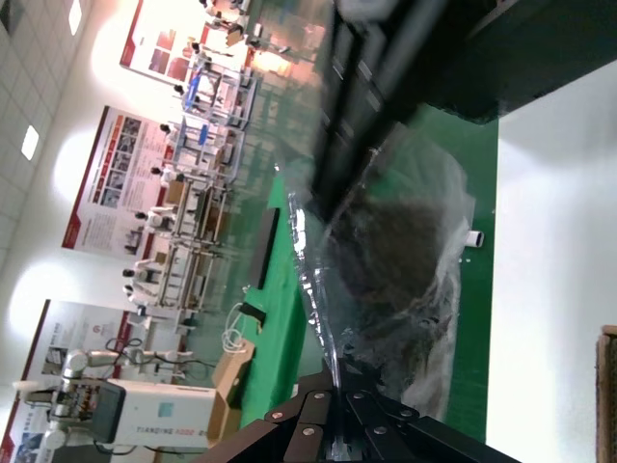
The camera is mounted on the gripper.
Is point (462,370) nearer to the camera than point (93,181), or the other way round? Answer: point (462,370)
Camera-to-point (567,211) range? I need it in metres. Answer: 0.44
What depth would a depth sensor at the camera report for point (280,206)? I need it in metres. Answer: 1.49
